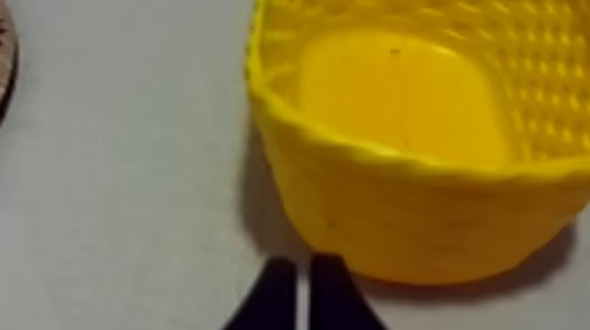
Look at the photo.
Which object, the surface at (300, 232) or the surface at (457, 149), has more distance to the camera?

the surface at (457, 149)

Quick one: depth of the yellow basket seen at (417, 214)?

approx. 23.9 cm

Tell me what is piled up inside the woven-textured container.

Nothing is piled up in the woven-textured container; it looks empty.

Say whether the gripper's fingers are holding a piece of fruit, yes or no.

No, the gripper's fingers are not holding any fruit.

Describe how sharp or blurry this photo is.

The photo is rather soft and blurry, with little fine detail.

